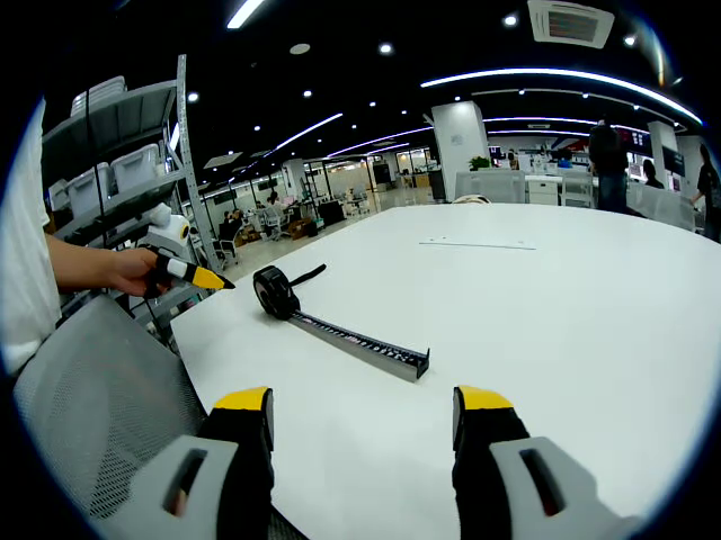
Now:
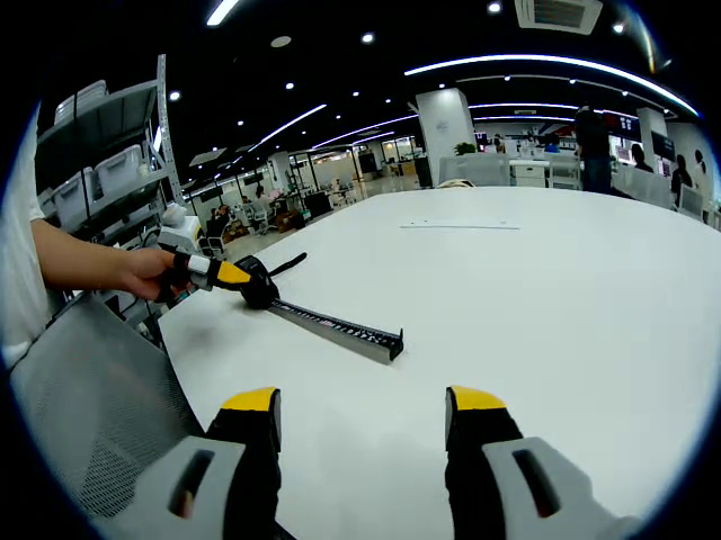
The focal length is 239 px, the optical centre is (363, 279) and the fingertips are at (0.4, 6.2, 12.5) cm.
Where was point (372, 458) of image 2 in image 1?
[382, 468]
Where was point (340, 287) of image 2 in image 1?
[362, 302]
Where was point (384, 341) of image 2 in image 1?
[410, 360]
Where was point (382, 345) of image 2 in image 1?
[409, 364]
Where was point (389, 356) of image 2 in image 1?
[416, 374]
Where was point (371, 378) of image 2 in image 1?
[397, 395]
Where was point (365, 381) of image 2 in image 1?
[391, 398]
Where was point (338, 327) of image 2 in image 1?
[364, 344]
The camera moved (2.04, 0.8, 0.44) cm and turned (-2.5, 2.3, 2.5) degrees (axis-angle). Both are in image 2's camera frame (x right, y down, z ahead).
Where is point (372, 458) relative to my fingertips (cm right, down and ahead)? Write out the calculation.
Match in image 1: (382, 468)
Lens distortion: too large to triangulate
Depth by eye ≈ 13.4 cm
Right of the camera ≈ 0.6 cm
Down from the camera ≈ 12.6 cm
Offset = (right, down, depth) − fingertips = (0.6, 12.6, 13.4) − (0.4, 6.2, 12.5) = (0.2, 6.4, 0.9) cm
Is that point where the fingertips would close? no
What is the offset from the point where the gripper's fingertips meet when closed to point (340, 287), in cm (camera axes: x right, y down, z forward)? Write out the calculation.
Match in image 1: (362, 302)
Lens distortion: small
With the camera's turn undone = (362, 302) rotated by (2.5, -2.3, -2.5) degrees = (353, 292)
Parallax in x = 353 − 340 = 13 px
Pixels from centre = 353 − 363 = -10 px
Depth = (focal length × move right − pixels from centre × move ahead) / parallax = (239 × 2.04 − (-10) × 0.44) / 13 = (487.56 − (-4.4)) / 13 = 491.96 / 13 = 37.8 cm
Right of the camera = (x − centre x) × depth / focal length = (340 − 363) × 37.8 / 239 = -3.6 cm
Down from the camera = (y − centre y) × depth / focal length = (287 − 279) × 37.8 / 239 = 1.3 cm
Offset = (right, down, depth) − fingertips = (-3.6, 1.3, 37.8) − (0.4, 6.2, 12.5) = (-4.0, -4.9, 25.3) cm
Is that point where the fingertips would close? no
